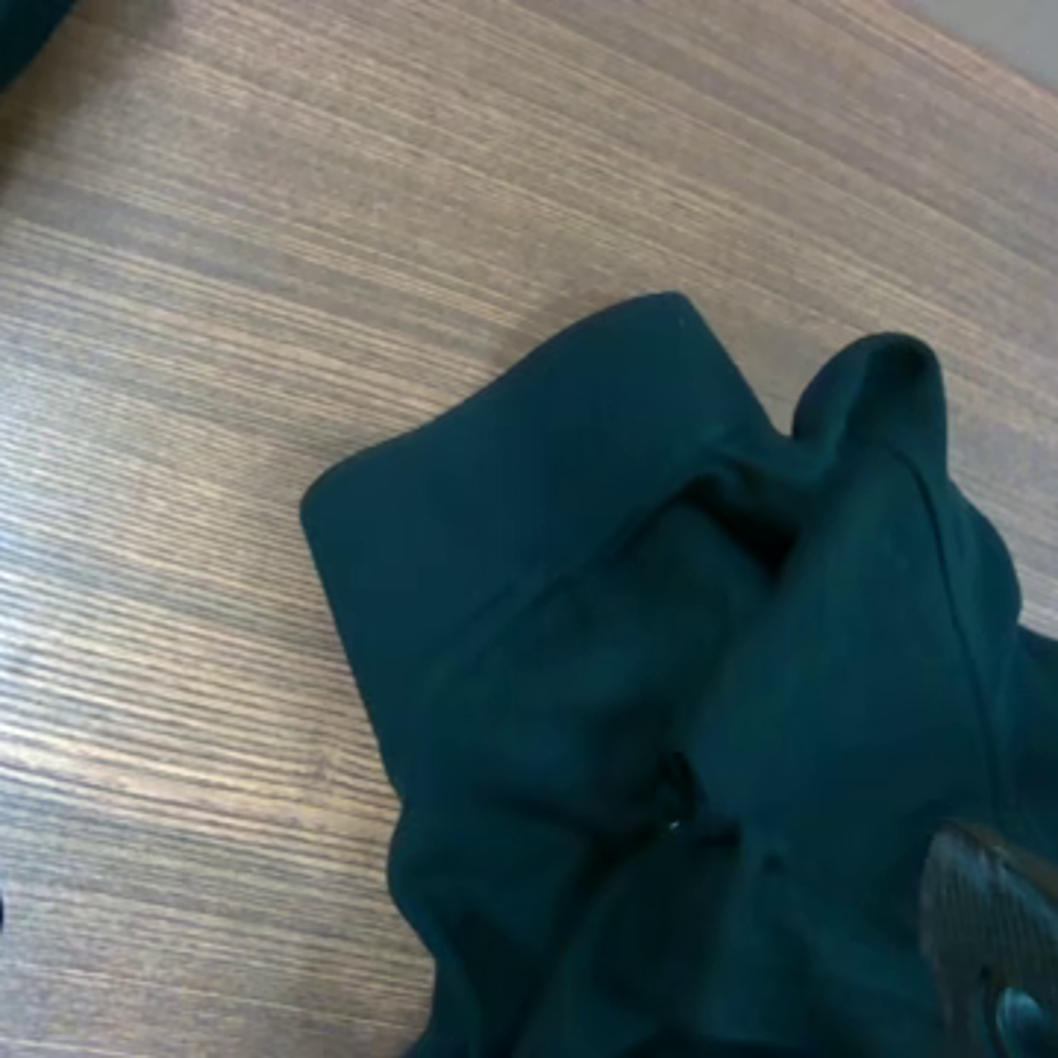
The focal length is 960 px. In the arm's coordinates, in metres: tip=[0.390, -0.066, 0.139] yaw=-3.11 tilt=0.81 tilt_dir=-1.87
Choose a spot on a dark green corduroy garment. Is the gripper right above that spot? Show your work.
Dark green corduroy garment: pixel (709, 677)
Going straight down, the gripper lands at: (256, 837)
Error right in the image ≈ 0.105 m
Error up in the image ≈ 0.041 m
Image right, in the arm's axes = (cos(yaw), sin(yaw)) = (cos(-3.11), sin(-3.11)) = (-1.000, -0.032)
Image up, in the arm's axes = (-sin(yaw), cos(yaw)) = (0.032, -1.000)
Move = error right × image right + error up × image up = 0.105 × (-1.000, -0.032) + 0.041 × (0.032, -1.000) = (-0.104, -0.044) m
New position = tip + move = (0.390, -0.066) + (-0.104, -0.044) = (0.286, -0.110) m
Length of the move = √((-0.104)² + (-0.044)²) = 0.113 m
Lined up (within 0.02 m)? 0.113 ≥ 0.02, so no
